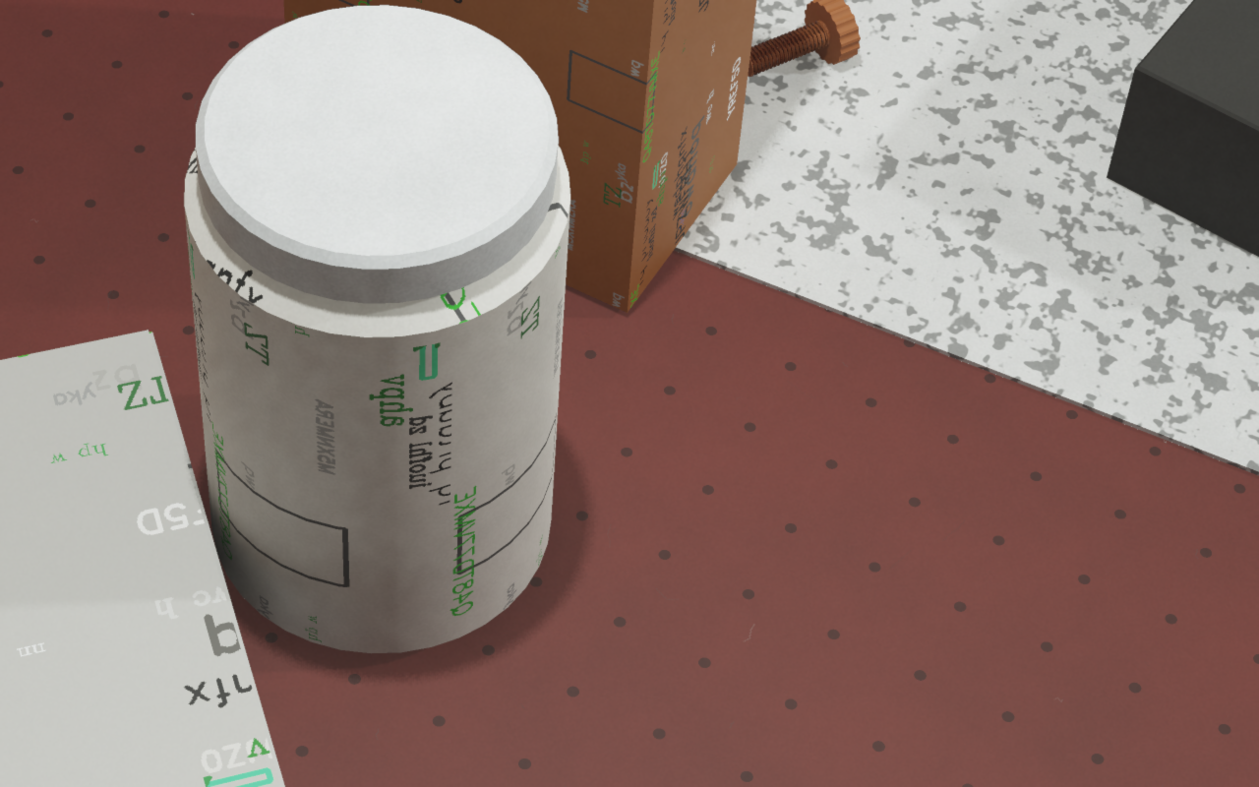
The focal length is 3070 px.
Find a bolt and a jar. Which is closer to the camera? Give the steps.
Bolt: at (817, 35), depth: about 87.1 cm
Jar: at (379, 324), depth: about 64.8 cm
Comparison: 64.8 < 87.1
Closer: jar
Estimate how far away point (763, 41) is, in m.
0.868
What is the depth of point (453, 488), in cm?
69.7
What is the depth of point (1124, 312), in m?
0.829
